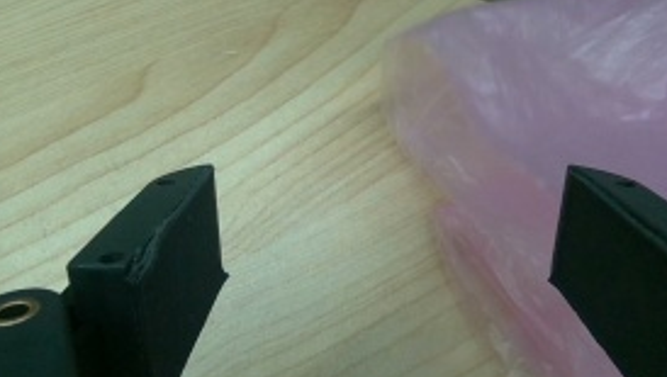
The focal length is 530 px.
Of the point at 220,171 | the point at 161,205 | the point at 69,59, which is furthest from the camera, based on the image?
the point at 69,59

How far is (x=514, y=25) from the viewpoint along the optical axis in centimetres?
18.1

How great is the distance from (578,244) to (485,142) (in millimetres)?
71

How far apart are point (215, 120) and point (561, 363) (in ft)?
0.403

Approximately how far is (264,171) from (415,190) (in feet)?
0.150

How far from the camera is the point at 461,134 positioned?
0.164 m

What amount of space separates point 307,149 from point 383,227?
36 millimetres

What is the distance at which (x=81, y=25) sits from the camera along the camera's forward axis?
0.199 metres

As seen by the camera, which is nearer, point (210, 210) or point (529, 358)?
point (210, 210)

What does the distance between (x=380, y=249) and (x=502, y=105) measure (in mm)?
63

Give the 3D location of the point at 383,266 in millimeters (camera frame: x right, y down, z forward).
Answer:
(14, 21, 143)

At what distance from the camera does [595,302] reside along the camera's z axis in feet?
0.294

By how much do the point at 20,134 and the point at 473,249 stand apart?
144mm

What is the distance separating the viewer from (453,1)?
8.09 inches

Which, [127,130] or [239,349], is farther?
[127,130]

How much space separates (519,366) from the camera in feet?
0.419

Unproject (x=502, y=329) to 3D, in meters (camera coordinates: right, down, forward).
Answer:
(0.043, 0.036, 0.133)

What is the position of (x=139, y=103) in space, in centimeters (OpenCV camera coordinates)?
(-6.4, -2.8, 17.7)

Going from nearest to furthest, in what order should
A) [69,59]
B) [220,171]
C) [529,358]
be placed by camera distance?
1. [529,358]
2. [220,171]
3. [69,59]

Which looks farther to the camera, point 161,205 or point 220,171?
point 220,171

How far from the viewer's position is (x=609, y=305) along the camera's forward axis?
0.281ft

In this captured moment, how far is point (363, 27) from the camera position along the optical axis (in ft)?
0.646

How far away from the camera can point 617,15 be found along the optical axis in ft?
0.597
